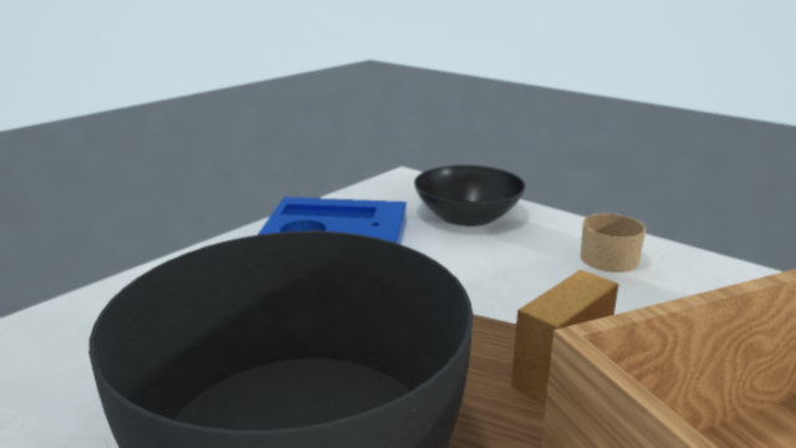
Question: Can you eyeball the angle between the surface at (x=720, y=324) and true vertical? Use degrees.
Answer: 0

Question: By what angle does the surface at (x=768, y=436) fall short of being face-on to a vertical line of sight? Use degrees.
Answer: 0

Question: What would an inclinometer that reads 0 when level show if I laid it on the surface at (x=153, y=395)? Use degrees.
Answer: 75

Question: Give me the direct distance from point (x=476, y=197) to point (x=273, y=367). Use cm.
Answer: 27.4

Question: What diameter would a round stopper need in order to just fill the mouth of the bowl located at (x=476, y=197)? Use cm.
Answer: 8.7

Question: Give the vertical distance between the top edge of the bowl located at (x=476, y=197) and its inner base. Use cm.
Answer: 2.6

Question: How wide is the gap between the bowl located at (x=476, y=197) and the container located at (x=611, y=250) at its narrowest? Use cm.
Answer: 5.8

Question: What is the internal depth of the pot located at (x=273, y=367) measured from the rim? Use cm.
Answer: 6.9

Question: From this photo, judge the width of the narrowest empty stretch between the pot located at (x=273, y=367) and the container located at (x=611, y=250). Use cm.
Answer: 17.6

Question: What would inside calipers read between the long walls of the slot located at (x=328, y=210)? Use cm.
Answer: 2.2

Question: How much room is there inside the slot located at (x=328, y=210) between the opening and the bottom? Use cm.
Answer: 0.5

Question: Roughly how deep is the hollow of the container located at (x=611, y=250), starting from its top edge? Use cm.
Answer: 2.1

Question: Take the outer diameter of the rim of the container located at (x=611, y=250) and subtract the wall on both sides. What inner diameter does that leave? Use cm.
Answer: 3.9

